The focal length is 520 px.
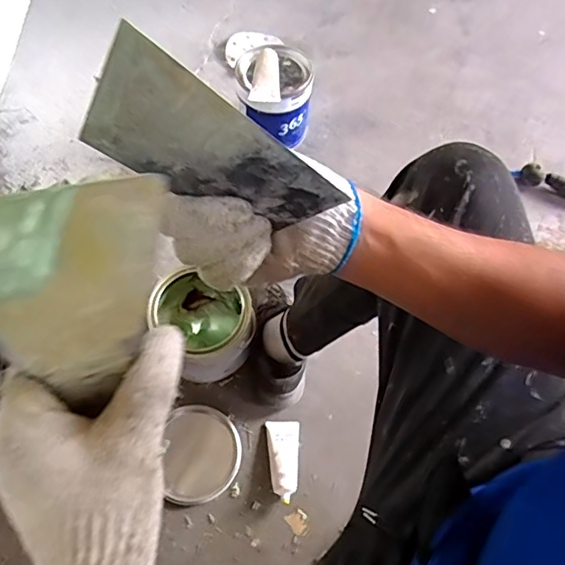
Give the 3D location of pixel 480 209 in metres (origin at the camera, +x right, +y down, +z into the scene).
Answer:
(0.196, -0.073, 0.515)

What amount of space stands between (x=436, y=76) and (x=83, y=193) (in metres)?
1.24

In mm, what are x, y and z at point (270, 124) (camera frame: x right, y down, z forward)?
(-25, -317, 1044)

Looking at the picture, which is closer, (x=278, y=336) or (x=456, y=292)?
(x=456, y=292)

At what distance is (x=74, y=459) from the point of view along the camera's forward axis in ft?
0.77

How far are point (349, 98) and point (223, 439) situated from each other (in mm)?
802

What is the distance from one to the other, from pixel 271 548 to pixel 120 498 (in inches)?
24.57

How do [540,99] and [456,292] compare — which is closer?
[456,292]

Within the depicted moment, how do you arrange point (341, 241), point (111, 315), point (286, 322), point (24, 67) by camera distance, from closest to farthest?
point (111, 315) → point (341, 241) → point (286, 322) → point (24, 67)

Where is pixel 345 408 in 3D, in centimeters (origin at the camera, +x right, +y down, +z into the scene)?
(10.7, 21.3, 88.0)

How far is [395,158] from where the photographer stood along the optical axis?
1.12 meters

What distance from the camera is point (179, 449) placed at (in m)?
0.84

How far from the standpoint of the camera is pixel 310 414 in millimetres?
863

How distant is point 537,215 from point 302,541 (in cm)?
77.6

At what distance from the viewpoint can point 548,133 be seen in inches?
46.70

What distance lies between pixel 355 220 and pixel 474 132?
96.6cm

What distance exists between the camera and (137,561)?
0.23 metres

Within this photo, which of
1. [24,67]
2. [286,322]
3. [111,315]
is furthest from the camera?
[24,67]

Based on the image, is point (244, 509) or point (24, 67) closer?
point (244, 509)

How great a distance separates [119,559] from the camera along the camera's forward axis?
8.99 inches

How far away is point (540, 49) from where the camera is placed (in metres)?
1.36

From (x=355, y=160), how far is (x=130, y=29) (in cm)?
98.3

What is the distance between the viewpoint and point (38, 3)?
1.37 meters
